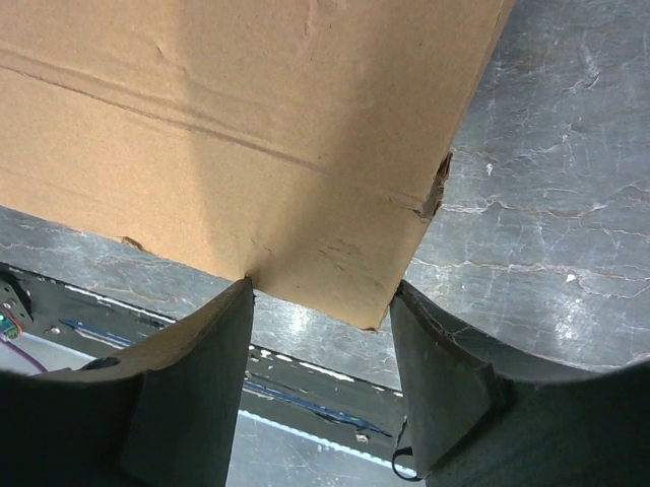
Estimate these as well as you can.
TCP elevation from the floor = 8.8 centimeters
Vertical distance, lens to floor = 19.0 centimeters
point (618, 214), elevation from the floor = 0.0 centimeters
